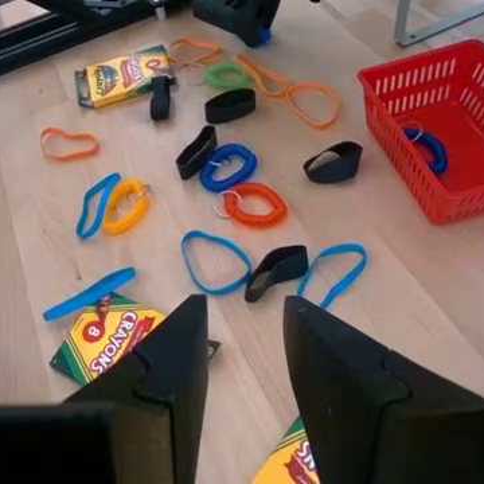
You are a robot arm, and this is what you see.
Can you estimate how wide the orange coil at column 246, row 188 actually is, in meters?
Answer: 0.053m
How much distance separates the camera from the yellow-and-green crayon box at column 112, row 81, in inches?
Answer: 19.9in
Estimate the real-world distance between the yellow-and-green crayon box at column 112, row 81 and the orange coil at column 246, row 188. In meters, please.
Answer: 0.231m
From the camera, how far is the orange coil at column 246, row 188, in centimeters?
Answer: 39.4cm
